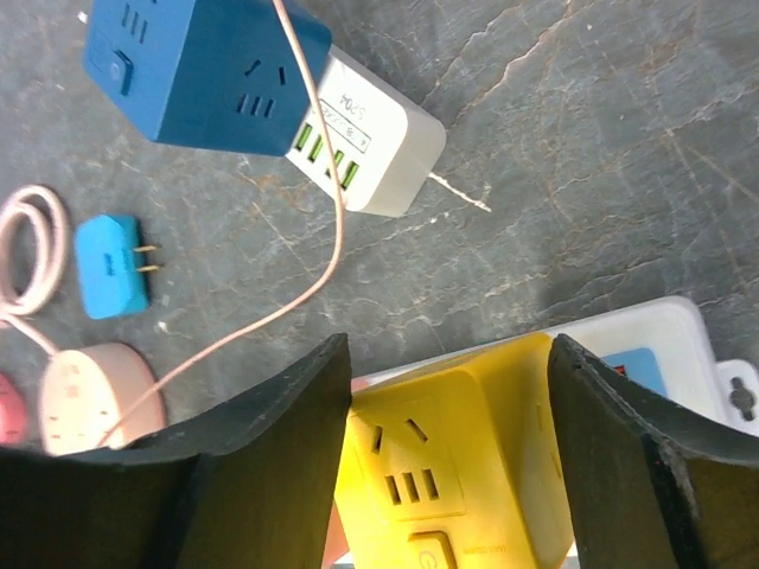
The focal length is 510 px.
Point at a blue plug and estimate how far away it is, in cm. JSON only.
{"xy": [110, 251], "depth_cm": 32.4}
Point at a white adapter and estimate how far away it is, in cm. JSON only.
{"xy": [389, 139], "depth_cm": 20.3}
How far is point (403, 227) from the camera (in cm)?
23.9
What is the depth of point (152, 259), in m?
0.333
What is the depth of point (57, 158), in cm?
38.3
